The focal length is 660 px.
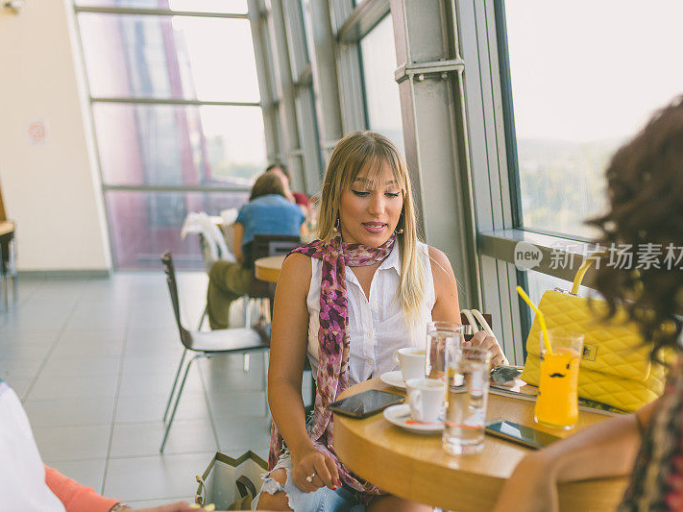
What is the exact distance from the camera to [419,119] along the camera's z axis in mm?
2790

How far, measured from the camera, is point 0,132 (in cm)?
788

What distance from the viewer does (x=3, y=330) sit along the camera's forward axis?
5.42m

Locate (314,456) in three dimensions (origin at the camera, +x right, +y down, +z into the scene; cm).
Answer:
(-6, 44, 147)

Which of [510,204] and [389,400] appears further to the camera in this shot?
[510,204]

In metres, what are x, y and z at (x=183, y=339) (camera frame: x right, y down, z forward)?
(-0.74, 0.39, 3.11)

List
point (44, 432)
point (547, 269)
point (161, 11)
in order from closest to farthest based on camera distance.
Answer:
point (547, 269)
point (44, 432)
point (161, 11)

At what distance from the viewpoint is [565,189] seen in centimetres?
229

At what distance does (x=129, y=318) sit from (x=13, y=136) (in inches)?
134

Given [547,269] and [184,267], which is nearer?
[547,269]

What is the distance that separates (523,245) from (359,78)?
3139 mm

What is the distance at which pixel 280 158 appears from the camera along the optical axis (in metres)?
8.73

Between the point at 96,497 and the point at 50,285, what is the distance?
7216mm

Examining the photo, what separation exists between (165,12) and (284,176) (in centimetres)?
390

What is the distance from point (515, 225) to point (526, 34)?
0.75m

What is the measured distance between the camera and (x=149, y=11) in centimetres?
858

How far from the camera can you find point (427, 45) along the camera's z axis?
2.76 metres

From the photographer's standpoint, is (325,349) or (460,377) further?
(325,349)

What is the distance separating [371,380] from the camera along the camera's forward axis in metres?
1.53

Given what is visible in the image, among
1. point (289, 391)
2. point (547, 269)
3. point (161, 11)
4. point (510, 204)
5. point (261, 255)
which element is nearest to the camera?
point (289, 391)

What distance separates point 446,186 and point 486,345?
4.52 feet

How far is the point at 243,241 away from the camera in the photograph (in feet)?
15.0

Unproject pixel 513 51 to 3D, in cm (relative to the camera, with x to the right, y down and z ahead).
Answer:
(67, -80, 259)
